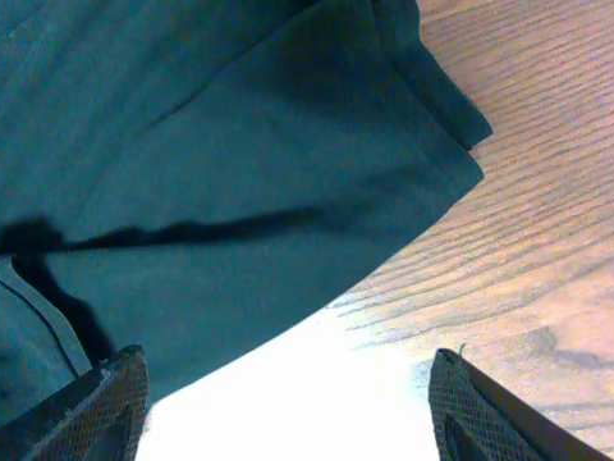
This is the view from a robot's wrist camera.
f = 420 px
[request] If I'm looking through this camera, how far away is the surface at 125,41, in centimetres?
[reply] 21.8 centimetres or so.
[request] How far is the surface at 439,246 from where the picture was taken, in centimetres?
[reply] It's 23.6 centimetres away.
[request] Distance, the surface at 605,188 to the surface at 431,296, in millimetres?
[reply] They're about 111 millimetres apart.
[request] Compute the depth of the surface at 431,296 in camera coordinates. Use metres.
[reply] Maybe 0.239 metres.
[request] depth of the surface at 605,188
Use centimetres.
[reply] About 23.3 centimetres from the camera.
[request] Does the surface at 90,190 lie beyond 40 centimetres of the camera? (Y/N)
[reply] N
